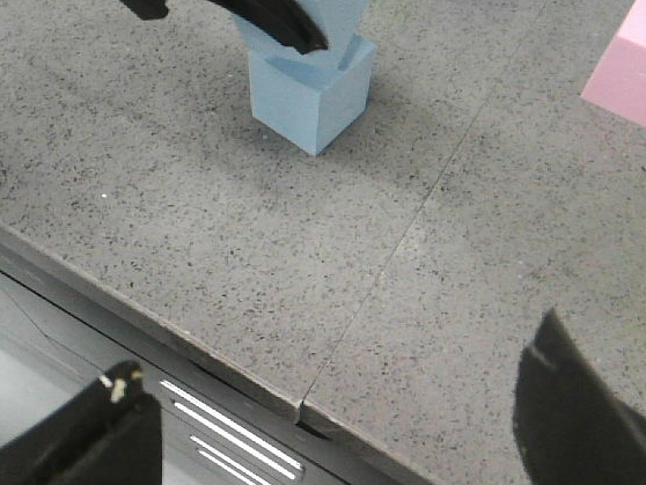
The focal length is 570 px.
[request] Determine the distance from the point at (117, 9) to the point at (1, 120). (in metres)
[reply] About 0.135 meters
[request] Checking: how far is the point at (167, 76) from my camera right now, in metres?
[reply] About 0.425 meters
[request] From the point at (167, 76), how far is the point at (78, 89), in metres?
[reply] About 0.063 meters
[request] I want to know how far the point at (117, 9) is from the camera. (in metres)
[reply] About 0.458 meters
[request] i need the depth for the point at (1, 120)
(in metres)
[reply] About 0.391 meters
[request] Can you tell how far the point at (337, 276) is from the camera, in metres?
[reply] About 0.350 meters
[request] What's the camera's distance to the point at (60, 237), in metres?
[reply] About 0.348 meters
